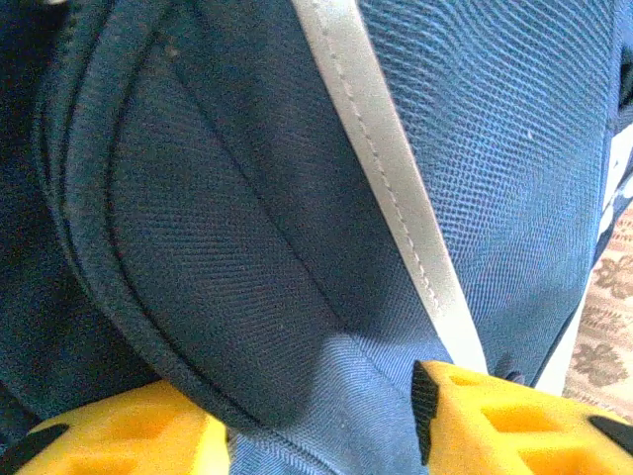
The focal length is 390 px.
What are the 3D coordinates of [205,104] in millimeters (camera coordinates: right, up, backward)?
(-18, 21, -60)

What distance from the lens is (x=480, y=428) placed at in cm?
6.1

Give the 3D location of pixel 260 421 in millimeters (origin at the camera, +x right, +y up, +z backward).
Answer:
(-12, -36, -75)

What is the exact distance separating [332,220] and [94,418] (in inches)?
2.17

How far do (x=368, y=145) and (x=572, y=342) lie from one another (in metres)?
0.618

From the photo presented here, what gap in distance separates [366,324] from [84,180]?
67mm

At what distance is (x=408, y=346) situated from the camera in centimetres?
10.6

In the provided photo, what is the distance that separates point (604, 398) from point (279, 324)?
28.10 inches

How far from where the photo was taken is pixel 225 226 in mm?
65

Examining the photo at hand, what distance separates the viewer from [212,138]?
61 mm

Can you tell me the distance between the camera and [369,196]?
0.261 ft

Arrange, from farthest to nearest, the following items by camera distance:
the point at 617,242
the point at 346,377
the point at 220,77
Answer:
the point at 617,242 > the point at 346,377 > the point at 220,77

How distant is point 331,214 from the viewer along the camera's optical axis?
0.252 ft

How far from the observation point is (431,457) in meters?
0.083

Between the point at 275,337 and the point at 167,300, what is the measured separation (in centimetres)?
2.3

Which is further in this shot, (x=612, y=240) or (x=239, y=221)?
(x=612, y=240)

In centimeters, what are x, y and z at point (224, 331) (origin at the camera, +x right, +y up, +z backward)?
(-1.7, -1.6, -6.8)

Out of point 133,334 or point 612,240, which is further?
point 612,240

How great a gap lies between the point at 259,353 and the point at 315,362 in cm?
1.5

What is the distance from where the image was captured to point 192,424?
65mm

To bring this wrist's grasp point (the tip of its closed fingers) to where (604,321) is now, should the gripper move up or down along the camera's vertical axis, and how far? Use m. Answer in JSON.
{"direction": "down", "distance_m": 0.095}

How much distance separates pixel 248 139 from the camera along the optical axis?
64 mm

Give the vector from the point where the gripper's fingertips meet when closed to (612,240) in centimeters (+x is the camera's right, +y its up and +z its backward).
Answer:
(45.5, 3.0, -50.1)

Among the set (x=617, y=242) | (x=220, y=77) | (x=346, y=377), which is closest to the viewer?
(x=220, y=77)

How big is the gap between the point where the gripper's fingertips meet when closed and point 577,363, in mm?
688

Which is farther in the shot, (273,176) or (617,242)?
(617,242)

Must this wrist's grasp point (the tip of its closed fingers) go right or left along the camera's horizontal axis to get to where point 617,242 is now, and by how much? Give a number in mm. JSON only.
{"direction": "right", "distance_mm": 459}
